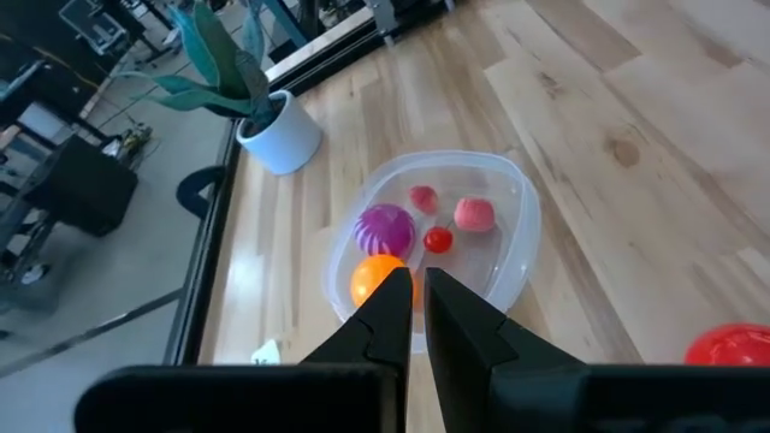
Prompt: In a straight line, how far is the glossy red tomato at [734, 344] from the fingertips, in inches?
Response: Approximately 7.1 inches

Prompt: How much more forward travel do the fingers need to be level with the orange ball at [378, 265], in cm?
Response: Approximately 18.4 centimeters

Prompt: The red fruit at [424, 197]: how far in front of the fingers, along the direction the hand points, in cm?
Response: Approximately 24.6 centimeters

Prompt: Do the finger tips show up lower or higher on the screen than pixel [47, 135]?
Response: Lower

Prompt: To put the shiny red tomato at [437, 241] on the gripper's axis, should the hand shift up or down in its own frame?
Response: Down

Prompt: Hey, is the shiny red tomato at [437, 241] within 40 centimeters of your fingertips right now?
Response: Yes

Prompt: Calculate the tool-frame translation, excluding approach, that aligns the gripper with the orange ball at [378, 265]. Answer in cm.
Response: 1.9 centimeters to the left, 8.5 centimeters down

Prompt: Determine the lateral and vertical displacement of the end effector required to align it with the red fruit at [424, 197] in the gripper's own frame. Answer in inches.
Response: 0.9 inches to the right, 1.9 inches down

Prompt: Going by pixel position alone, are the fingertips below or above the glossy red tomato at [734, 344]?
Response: Above

